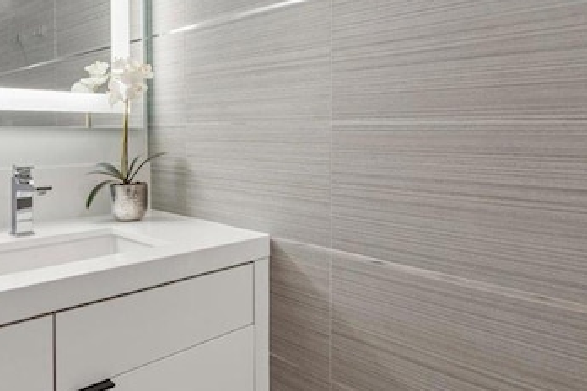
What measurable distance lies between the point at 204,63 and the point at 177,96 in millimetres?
159

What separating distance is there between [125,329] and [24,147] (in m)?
0.68

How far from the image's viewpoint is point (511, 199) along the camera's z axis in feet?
2.83

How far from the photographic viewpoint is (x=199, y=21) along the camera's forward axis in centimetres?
143

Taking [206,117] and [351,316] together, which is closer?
[351,316]

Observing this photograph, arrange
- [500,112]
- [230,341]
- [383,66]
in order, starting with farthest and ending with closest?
1. [230,341]
2. [383,66]
3. [500,112]

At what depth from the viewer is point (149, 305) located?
41.4 inches

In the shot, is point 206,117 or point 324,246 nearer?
point 324,246

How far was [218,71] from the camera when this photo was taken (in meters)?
1.39

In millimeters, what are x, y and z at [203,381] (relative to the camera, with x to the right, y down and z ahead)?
(-185, 380, 1153)

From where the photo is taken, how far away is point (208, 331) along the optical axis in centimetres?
116

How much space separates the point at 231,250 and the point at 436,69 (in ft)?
1.92

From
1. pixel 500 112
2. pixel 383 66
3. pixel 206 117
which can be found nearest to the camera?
pixel 500 112

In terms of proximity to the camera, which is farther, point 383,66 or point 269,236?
point 269,236

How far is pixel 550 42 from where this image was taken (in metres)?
0.78

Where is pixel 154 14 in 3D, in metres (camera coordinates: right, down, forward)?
(-0.43, -0.56, 1.60)

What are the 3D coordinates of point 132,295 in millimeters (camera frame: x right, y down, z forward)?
(-298, 183, 1025)

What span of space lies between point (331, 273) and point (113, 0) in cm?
107

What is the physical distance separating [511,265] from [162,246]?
708 millimetres

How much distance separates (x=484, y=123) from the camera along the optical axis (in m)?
0.88

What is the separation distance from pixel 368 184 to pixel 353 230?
0.11 m

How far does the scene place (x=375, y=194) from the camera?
3.50 feet

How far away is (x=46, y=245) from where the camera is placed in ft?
4.25
